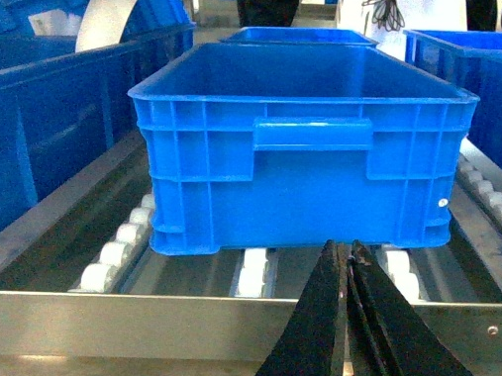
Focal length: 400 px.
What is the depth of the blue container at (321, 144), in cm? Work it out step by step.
Real span ≈ 29.3 cm
Opposite edges: (147, 150), (460, 140)
Span in pixels = √((460 - 147)² + (150 - 140)²) = 313 px
Distance from the camera = focal length × real span / span in pixels = 400 × 29.3 / 313 = 37.4 cm
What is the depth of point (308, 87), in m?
0.775
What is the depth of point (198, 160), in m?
0.362
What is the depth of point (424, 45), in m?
1.003
